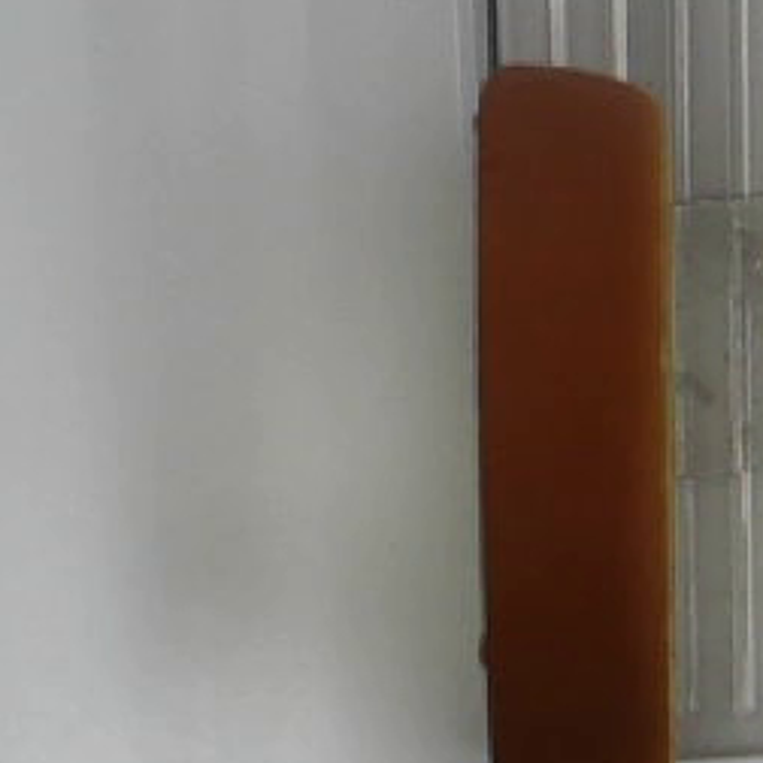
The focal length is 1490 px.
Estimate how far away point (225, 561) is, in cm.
27.2
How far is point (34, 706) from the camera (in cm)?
27.1
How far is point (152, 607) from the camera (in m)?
0.27
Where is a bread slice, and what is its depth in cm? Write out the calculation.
Location: (576, 479)
Endpoints: (482, 501), (667, 501)
Size in pixels = 667 - 482 = 185 px
Physical size: about 1.9 cm
Depth = focal length * physical size / size in pixels = 1490 * 1.9 / 185 = 15.3 cm
